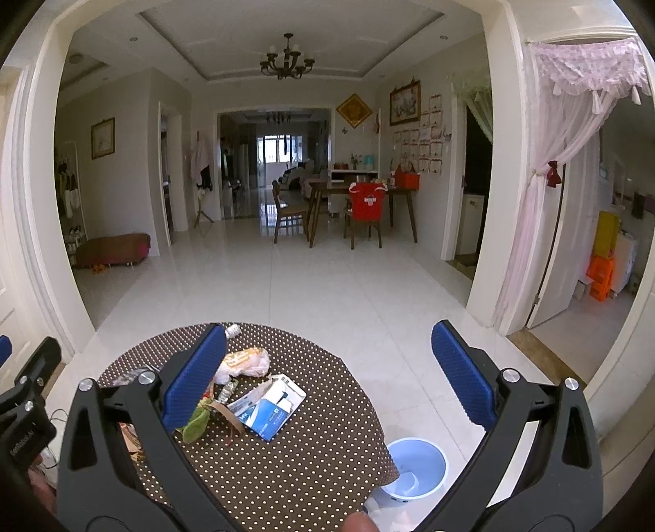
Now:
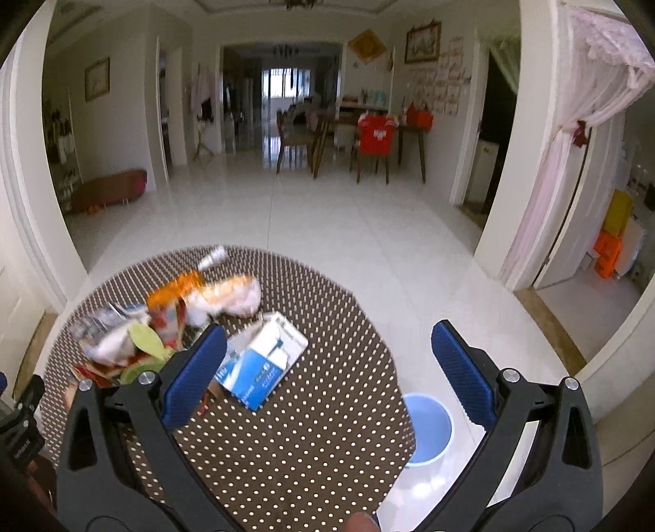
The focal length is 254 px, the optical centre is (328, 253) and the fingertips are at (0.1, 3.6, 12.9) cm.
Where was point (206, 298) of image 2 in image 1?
[228, 363]
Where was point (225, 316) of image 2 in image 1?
[243, 377]
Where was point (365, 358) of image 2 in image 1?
[349, 404]
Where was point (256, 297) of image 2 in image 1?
[265, 363]
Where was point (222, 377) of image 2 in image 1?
[243, 419]
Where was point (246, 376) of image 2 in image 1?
[261, 417]
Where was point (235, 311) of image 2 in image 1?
[250, 373]
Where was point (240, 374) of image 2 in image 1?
[257, 416]
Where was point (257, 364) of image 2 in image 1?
[269, 409]
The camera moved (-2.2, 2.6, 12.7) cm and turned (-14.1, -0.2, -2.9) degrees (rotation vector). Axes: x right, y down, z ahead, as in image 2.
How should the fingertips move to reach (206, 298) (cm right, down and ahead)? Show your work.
In image 1: (228, 363)
Lens distortion: too large to triangulate
Depth ≈ 32.2 cm
Right of the camera ≈ -17.0 cm
Down from the camera ≈ 6.2 cm
Offset = (right, down, depth) − fingertips = (-17.0, 6.2, 32.2) − (0.1, 3.6, 12.9) = (-17.1, 2.6, 19.3) cm
Between the fingers? no
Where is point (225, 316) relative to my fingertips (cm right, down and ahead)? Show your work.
In image 1: (243, 377)
Lens distortion: too large to triangulate
Depth ≈ 34.2 cm
Right of the camera ≈ -15.0 cm
Down from the camera ≈ 9.2 cm
Offset = (right, down, depth) − fingertips = (-15.0, 9.2, 34.2) − (0.1, 3.6, 12.9) = (-15.1, 5.6, 21.3) cm
Between the fingers? no
